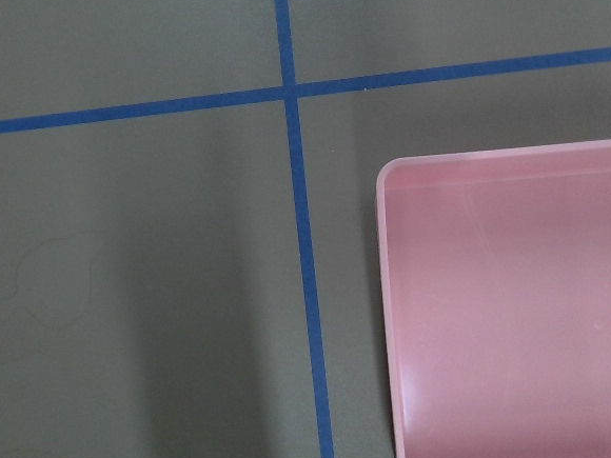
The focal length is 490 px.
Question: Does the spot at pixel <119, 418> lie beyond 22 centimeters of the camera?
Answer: Yes

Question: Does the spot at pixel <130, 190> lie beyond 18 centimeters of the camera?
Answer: Yes

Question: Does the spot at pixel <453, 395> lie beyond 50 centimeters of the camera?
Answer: No

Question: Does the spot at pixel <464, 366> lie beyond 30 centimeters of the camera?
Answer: Yes

